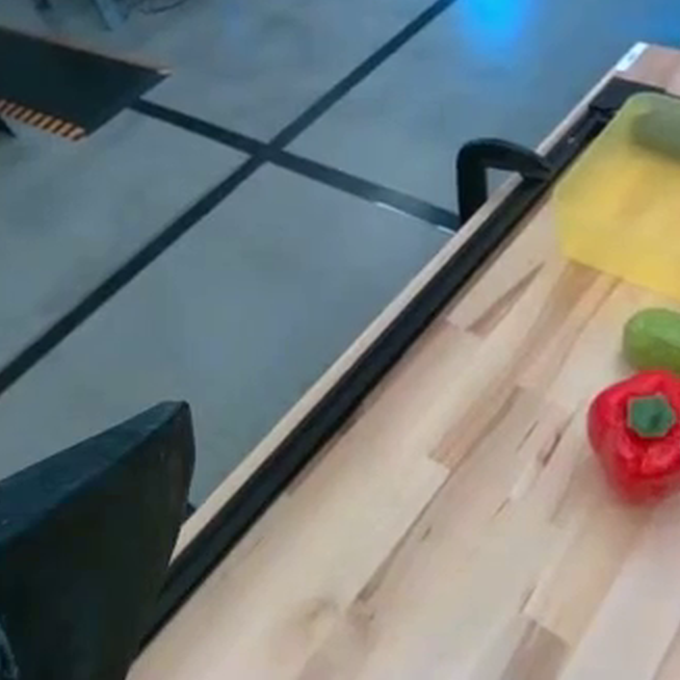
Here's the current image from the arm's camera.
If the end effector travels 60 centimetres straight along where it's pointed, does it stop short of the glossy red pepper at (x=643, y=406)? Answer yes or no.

No

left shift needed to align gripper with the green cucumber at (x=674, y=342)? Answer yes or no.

No

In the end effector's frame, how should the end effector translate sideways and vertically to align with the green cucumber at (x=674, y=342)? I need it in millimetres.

Aligning the claw with the green cucumber at (x=674, y=342) in the tool frame takes 207 millimetres right and 130 millimetres down.

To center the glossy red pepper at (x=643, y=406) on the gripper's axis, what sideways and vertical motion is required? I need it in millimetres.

To center the glossy red pepper at (x=643, y=406) on the tool axis, the gripper moves 157 millimetres right and 142 millimetres down.

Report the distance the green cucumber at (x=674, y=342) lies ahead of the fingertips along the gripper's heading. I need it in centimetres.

The along-axis distance from the fingertips to the green cucumber at (x=674, y=342) works out to 36.5 centimetres.

